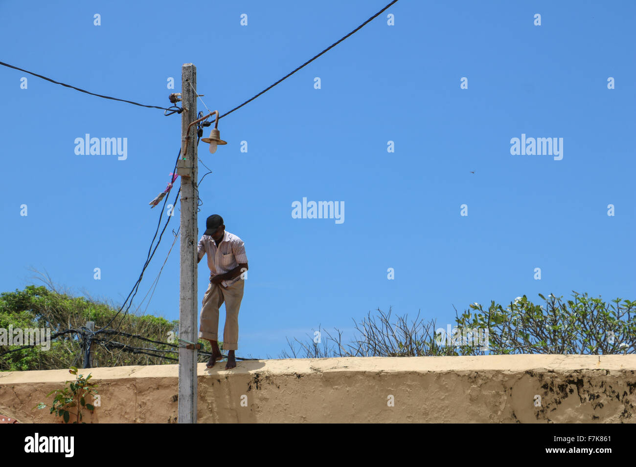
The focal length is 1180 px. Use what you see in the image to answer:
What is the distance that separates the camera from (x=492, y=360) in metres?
13.1

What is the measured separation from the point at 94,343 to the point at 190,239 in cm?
633

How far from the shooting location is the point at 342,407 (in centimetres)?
1315

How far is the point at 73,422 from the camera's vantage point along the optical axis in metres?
14.2

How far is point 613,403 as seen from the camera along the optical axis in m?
12.0

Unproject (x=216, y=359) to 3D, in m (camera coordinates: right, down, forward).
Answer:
(-1.26, 1.56, 14.60)

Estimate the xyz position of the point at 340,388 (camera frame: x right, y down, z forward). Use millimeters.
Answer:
(254, 1738, 13203)

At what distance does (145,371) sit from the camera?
48.8 feet

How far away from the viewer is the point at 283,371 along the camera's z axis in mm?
13555

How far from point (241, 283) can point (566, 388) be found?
4.17 m

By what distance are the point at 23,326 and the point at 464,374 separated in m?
21.7

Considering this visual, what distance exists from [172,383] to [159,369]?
2.74ft

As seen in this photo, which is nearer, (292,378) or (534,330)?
(292,378)

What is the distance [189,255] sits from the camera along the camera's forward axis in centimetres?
1309

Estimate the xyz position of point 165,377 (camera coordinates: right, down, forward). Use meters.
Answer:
(-1.82, 1.72, 14.11)

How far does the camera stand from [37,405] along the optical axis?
14625 mm

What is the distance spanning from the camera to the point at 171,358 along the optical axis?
68.5ft

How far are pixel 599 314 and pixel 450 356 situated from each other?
433cm
